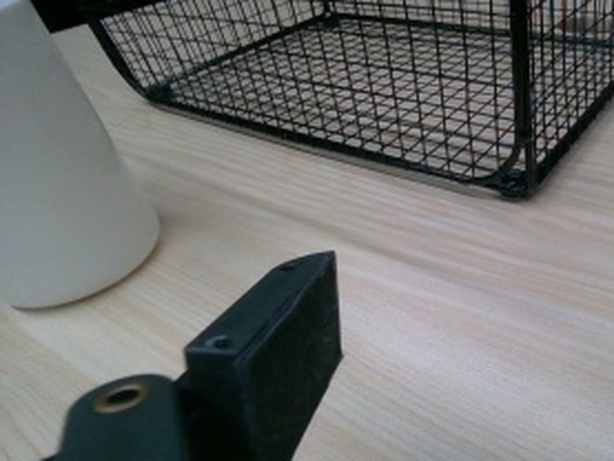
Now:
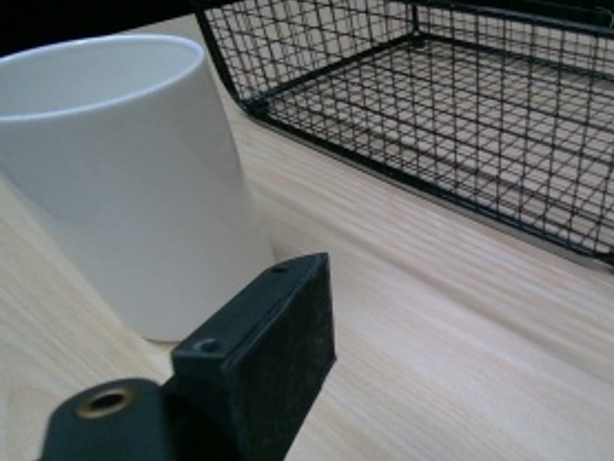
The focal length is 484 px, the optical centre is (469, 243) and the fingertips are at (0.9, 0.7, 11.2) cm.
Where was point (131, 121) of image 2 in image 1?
out of view
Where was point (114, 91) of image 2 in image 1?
out of view
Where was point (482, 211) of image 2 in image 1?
[371, 157]
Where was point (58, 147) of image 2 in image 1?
out of view
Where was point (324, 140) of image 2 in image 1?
[224, 115]
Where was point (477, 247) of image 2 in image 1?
[367, 191]
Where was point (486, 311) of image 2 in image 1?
[369, 244]
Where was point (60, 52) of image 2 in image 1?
out of view
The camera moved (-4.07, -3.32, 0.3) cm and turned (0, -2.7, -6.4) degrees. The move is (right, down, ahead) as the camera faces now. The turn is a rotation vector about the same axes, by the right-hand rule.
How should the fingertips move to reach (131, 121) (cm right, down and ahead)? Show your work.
In image 1: out of view, so can't triangulate
Estimated depth ~ 13.9 cm
Right of the camera = (x - centre x) * depth / focal length = (131 - 469) * 13.9 / 484 = -9.7 cm
Down from the camera = (y - centre y) * depth / focal length = (121 - 243) * 13.9 / 484 = -3.5 cm
Offset = (right, down, depth) - fingertips = (-9.7, -3.5, 13.9) - (0.9, 0.7, 11.2) = (-10.6, -4.2, 2.7) cm
Would closing now pinch that exact spot? no
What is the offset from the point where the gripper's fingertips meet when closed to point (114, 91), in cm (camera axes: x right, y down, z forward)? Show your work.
In image 1: out of view, so can't triangulate
Estimated depth ~ 18.8 cm
Right of the camera ~ -14.0 cm
Down from the camera ~ -6.0 cm
Offset = (right, down, depth) - fingertips = (-14.0, -6.0, 18.8) - (0.9, 0.7, 11.2) = (-14.9, -6.7, 7.6) cm
Would closing now pinch that exact spot? no
